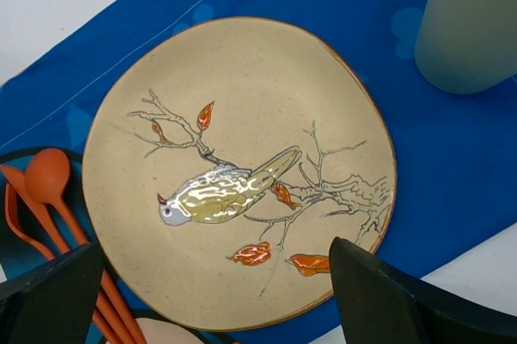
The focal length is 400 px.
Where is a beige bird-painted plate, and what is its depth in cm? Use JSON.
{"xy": [239, 151], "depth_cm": 26.9}
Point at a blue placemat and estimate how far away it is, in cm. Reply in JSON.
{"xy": [471, 151], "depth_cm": 24.7}
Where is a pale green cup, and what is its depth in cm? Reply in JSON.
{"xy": [484, 26], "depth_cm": 16.8}
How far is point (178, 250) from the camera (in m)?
0.27
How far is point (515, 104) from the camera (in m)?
0.24
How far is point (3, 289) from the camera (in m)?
0.10
